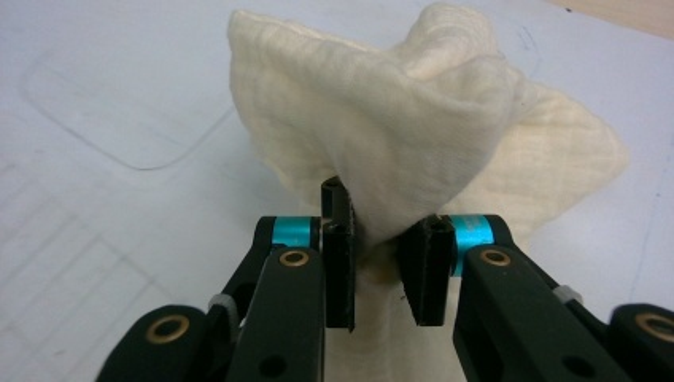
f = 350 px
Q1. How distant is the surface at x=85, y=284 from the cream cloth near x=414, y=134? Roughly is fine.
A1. about 0.17 meters

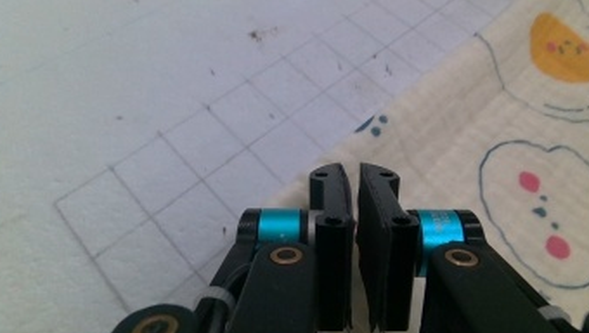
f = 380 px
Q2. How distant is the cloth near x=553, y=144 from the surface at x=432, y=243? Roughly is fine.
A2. about 0.10 meters

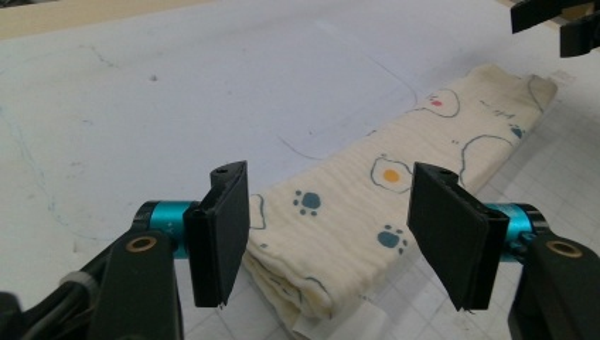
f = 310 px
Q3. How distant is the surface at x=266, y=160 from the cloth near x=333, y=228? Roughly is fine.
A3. about 0.07 meters

